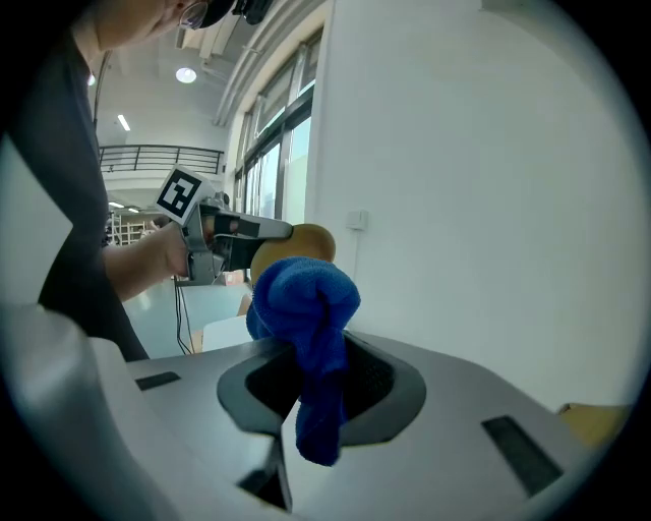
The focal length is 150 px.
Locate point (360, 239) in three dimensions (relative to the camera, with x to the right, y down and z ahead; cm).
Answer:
(16.1, -7.2, 66.6)

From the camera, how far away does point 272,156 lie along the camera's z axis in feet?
6.324

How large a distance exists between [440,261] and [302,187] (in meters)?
1.419

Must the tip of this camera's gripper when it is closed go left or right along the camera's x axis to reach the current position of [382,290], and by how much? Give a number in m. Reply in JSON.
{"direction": "right", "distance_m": 0.247}

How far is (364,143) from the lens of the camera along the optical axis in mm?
596

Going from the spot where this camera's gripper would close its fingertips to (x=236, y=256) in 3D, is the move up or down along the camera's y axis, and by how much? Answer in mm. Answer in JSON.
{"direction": "up", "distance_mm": 51}

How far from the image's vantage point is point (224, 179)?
322.7 cm

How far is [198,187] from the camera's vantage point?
147 mm

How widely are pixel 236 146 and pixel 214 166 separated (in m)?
1.058

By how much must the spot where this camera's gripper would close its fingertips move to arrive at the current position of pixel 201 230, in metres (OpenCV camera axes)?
(-0.139, -0.083, 0.049)

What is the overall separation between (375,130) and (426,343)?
2.923ft

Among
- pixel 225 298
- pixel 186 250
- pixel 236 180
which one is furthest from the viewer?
pixel 236 180

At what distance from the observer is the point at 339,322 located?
0.316 ft

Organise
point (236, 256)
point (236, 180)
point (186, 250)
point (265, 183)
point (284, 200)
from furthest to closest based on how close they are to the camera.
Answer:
point (236, 180)
point (265, 183)
point (284, 200)
point (236, 256)
point (186, 250)

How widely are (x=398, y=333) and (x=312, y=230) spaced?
573mm

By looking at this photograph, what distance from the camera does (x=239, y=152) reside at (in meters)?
3.211

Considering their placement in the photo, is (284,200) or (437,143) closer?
(437,143)

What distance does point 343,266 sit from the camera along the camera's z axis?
74.2 cm

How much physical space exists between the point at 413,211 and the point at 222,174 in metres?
5.005

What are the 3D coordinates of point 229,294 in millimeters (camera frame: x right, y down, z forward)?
(-2044, 837, 2973)

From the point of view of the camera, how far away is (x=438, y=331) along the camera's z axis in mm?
437

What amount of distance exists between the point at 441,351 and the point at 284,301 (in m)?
0.644

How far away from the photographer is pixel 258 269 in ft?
0.720

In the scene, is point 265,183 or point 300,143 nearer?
point 300,143

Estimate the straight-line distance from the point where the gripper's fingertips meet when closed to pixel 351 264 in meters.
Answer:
0.615

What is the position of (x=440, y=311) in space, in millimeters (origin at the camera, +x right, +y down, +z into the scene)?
(399, 191, 435)

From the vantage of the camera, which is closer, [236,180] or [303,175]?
[303,175]
